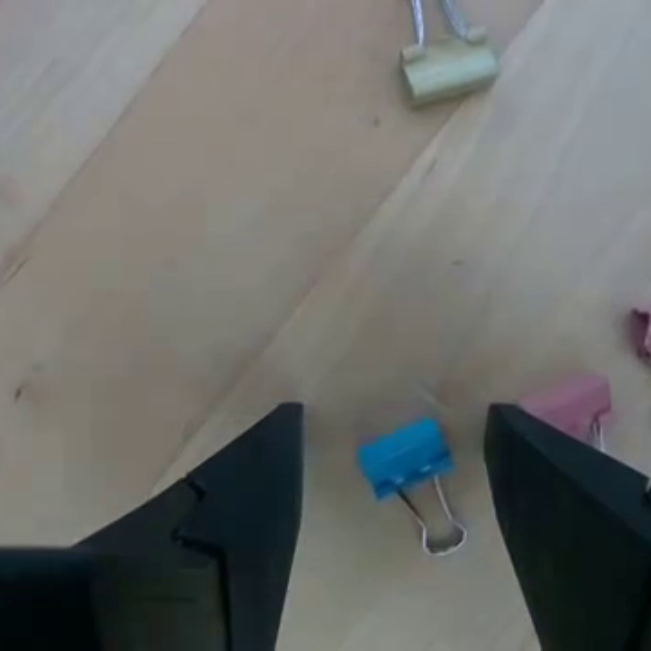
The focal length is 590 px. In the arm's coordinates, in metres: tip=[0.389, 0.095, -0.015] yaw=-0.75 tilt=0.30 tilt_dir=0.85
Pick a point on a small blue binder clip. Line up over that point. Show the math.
Small blue binder clip: at (404, 458)
Where the gripper would land: (381, 433)
Gap right in the picture ~ 0.003 m
Gap up in the picture ~ -0.002 m
Picture right, in the arm's axes = (cos(yaw), sin(yaw)) = (cos(-0.75), sin(-0.75)) = (0.732, -0.682)
Picture up, in the arm's axes = (-sin(yaw), cos(yaw)) = (0.682, 0.732)
Move = gap right * picture right + gap up * picture up = 0.003 * (0.732, -0.682) + (-0.002) * (0.682, 0.732) = (0.001, -0.004) m
New position = tip + move = (0.389, 0.095) + (0.001, -0.004) = (0.390, 0.091) m
Length of the move = sqrt(0.001**2 + (-0.004)**2) = 0.004 m
Already lined up (within 0.02 m)? 0.004 < 0.02, so yes
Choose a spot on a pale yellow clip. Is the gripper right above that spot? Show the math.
Pale yellow clip: at (447, 71)
Where the gripper would land: (381, 433)
Gap right in the picture ~ 0.009 m
Gap up in the picture ~ 0.061 m
Picture right, in the arm's axes = (cos(yaw), sin(yaw)) = (cos(-0.75), sin(-0.75)) = (0.732, -0.682)
Picture up, in the arm's axes = (-sin(yaw), cos(yaw)) = (0.682, 0.732)
Move = gap right * picture right + gap up * picture up = 0.009 * (0.732, -0.682) + 0.061 * (0.682, 0.732) = (0.048, 0.039) m
New position = tip + move = (0.389, 0.095) + (0.048, 0.039) = (0.437, 0.134) m
Length of the move = sqrt(0.048**2 + 0.039**2) = 0.062 m
Lined up (within 0.02 m)? 0.062 >= 0.02, so no
